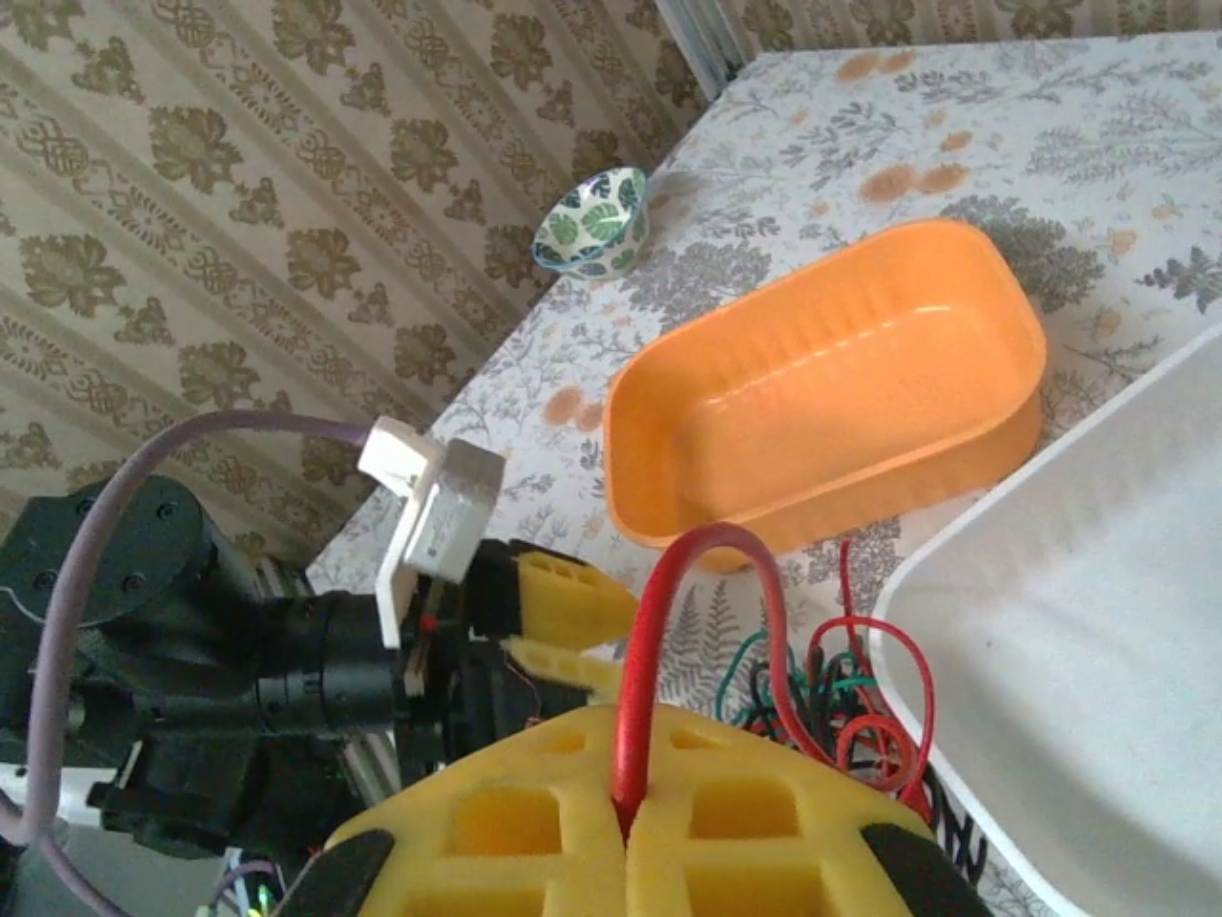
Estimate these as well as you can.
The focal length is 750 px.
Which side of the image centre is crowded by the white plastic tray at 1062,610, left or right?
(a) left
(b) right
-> (b) right
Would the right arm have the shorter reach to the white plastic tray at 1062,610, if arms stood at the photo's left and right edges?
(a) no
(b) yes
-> (b) yes
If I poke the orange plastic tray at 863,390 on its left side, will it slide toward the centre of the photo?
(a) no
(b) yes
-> (a) no
